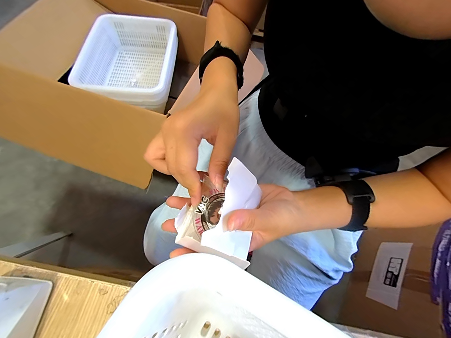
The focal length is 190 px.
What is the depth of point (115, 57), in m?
0.603
